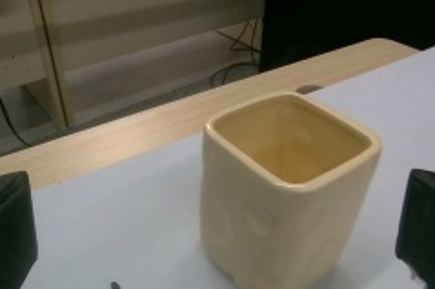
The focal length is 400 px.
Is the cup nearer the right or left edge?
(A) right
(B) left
(A) right
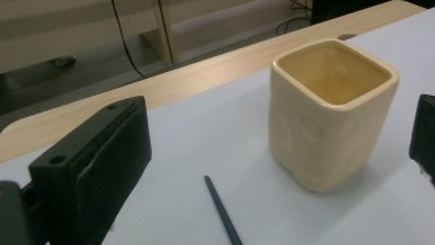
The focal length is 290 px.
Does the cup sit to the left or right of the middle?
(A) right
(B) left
(A) right
